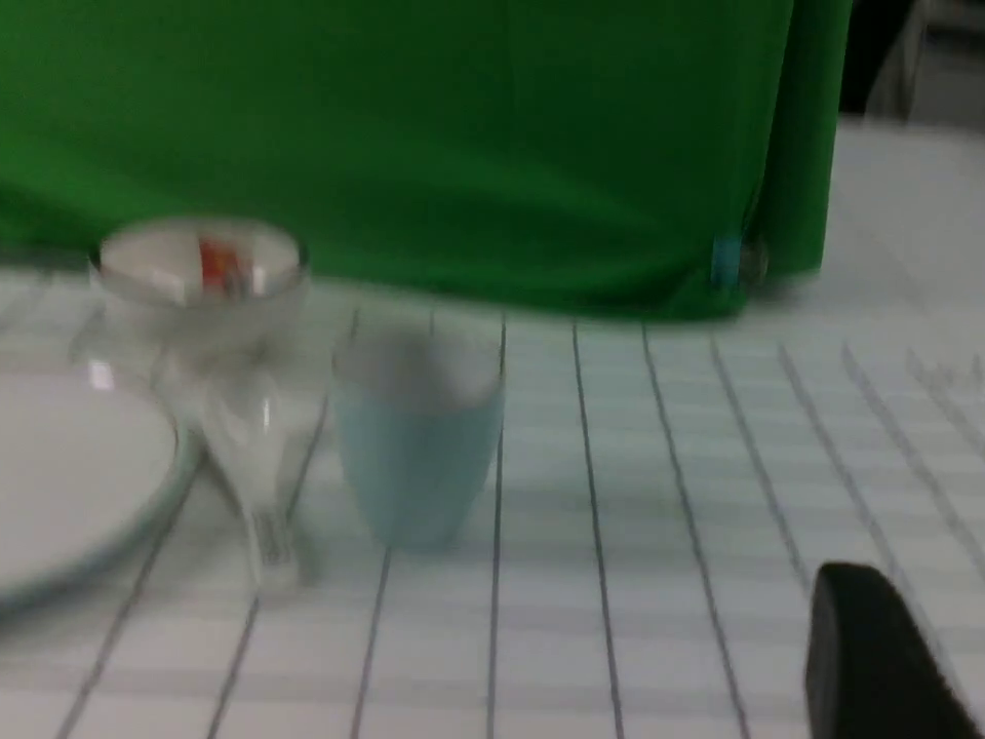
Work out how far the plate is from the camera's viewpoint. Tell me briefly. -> 0.41 meters, roughly.
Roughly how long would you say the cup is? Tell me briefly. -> I'd say 0.10 meters.
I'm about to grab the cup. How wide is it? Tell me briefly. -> It's about 0.07 meters across.
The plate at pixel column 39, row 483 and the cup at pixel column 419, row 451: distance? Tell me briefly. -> It's about 0.18 meters.
